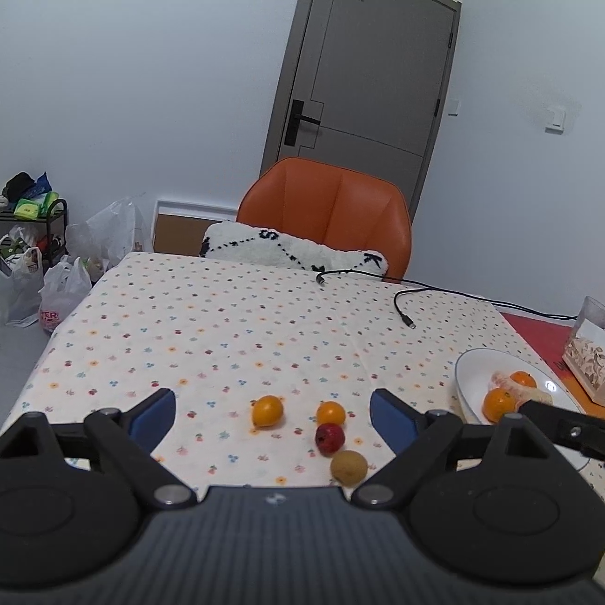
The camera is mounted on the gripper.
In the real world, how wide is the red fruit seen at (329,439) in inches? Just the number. 0.9
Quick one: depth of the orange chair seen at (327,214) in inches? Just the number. 37.5
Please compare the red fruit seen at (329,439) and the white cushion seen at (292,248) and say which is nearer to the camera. red fruit
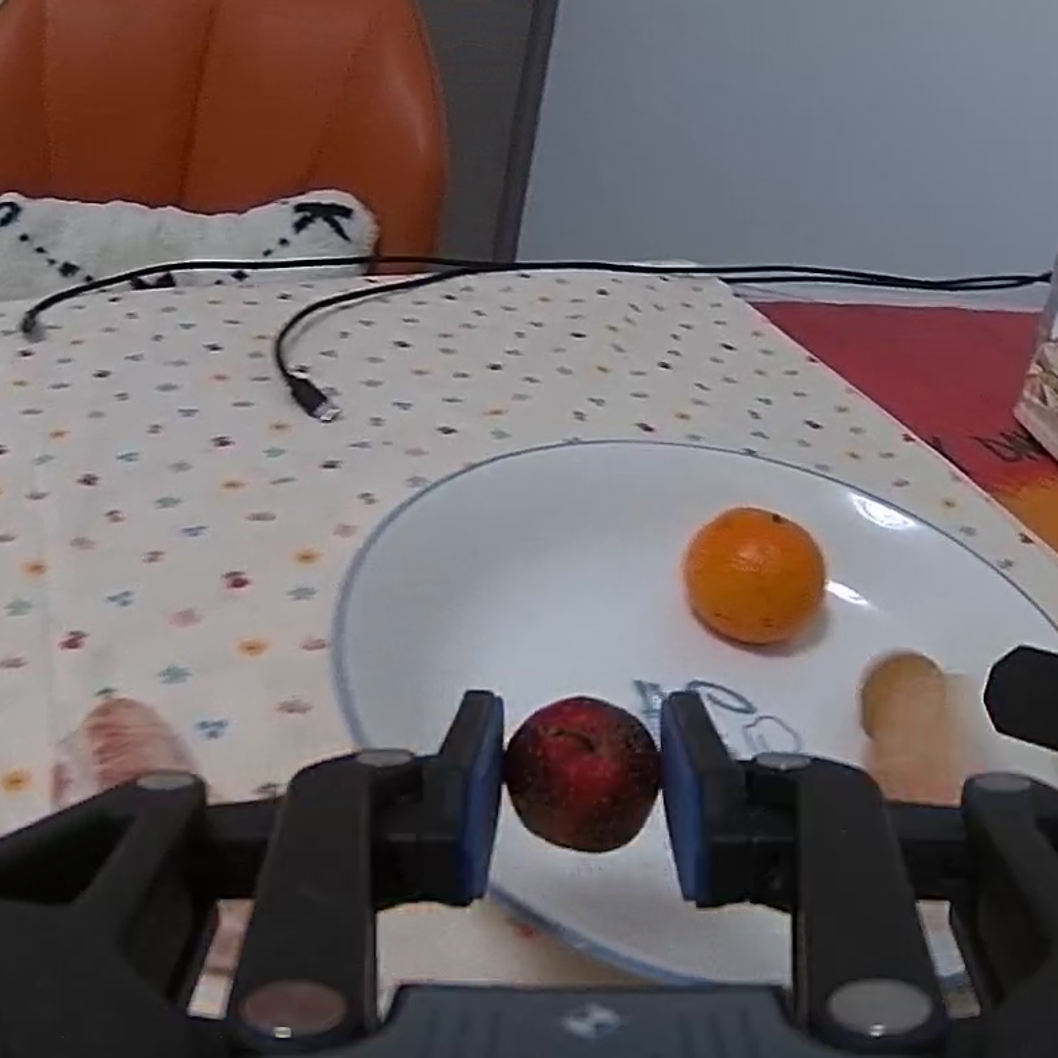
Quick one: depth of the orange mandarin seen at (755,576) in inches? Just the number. 11.3
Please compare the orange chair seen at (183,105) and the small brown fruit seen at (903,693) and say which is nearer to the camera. small brown fruit
